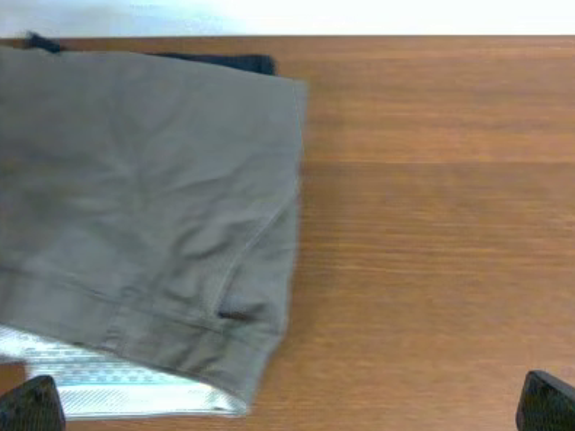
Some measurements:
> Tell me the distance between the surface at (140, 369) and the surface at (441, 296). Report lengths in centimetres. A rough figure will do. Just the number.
24
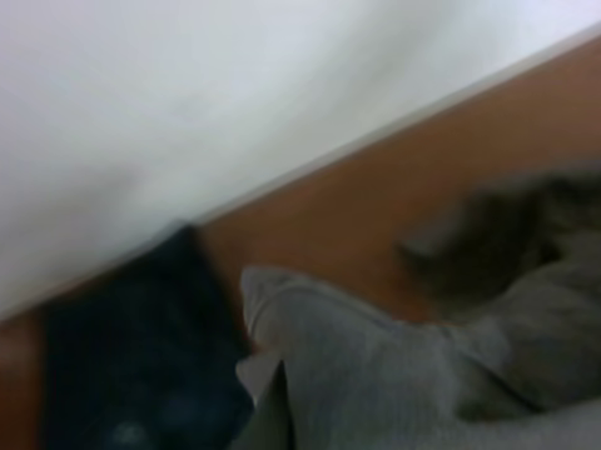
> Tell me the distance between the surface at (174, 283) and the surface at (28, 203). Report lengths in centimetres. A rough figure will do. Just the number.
18
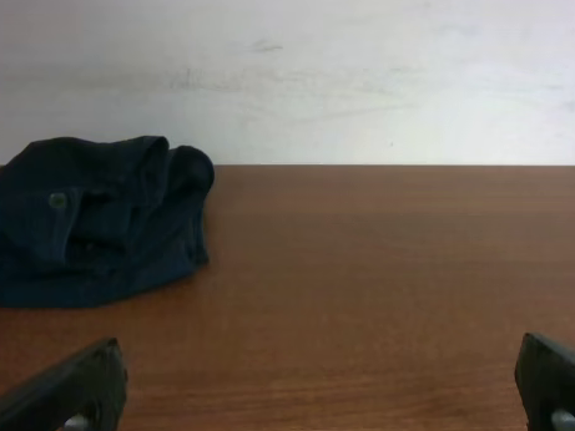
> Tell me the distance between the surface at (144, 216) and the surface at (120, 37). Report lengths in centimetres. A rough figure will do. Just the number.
27
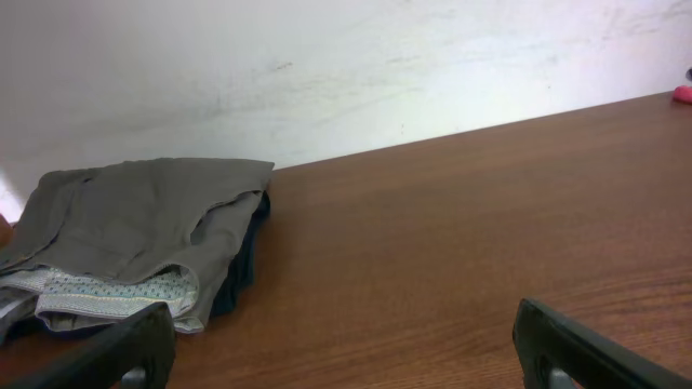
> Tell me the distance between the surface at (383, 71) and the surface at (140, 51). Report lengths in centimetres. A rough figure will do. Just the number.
37
